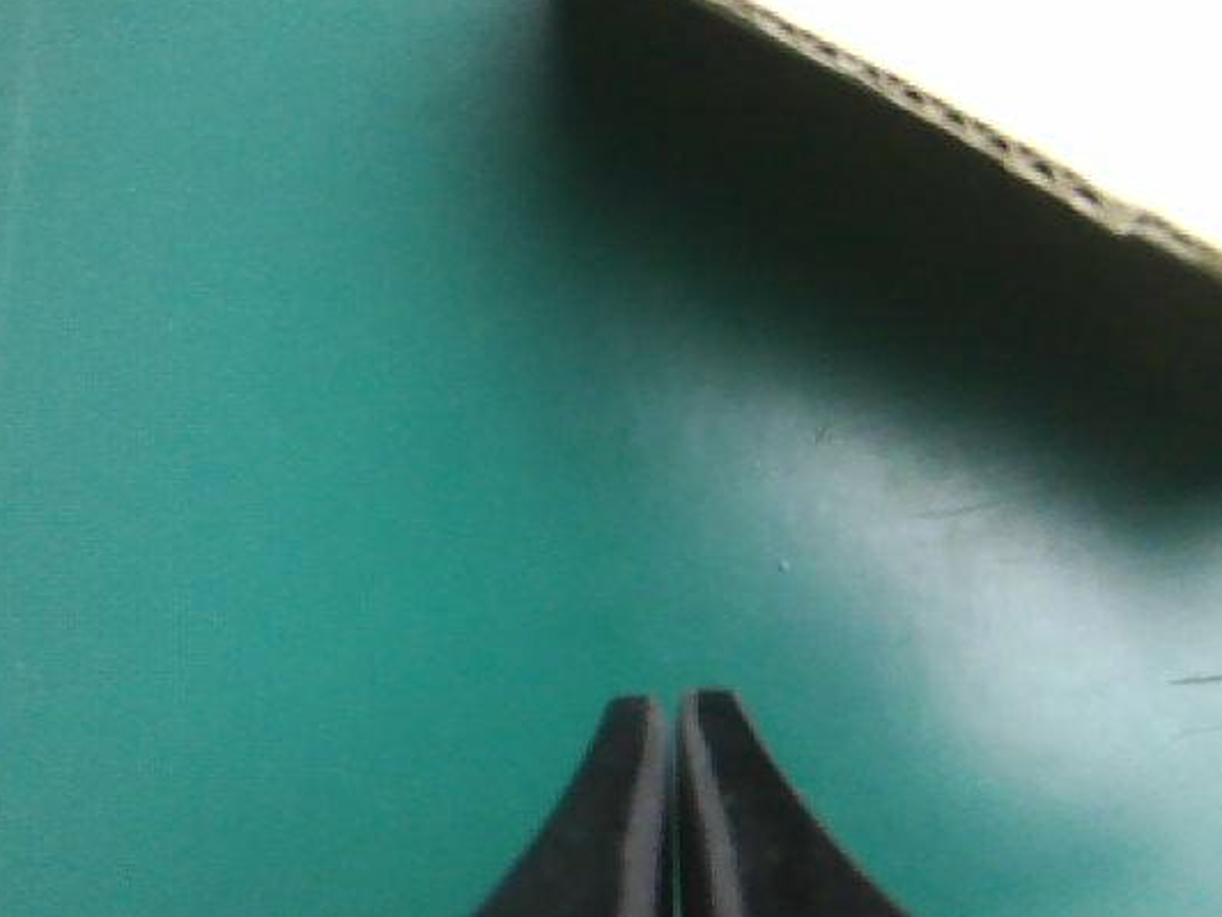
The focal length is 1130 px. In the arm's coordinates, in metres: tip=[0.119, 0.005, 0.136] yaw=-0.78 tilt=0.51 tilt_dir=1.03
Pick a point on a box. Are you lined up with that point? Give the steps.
Box: pixel (1220, 125)
Going straight down, the gripper lands at: (722, 729)
Error right in the picture ~ 0.080 m
Error up in the picture ~ 0.091 m
Picture right, in the arm's axes = (cos(yaw), sin(yaw)) = (cos(-0.78), sin(-0.78)) = (0.711, -0.703)
Picture up, in the arm's axes = (-sin(yaw), cos(yaw)) = (0.703, 0.711)
Move = error right * picture right + error up * picture up = 0.080 * (0.711, -0.703) + 0.091 * (0.703, 0.711) = (0.121, 0.008) m
Target = tip + move = (0.119, 0.005) + (0.121, 0.008) = (0.240, 0.013) m
Length of the move = sqrt(0.121**2 + 0.008**2) = 0.121 m
Lined up (within 0.02 m)? 0.121 >= 0.02, so no
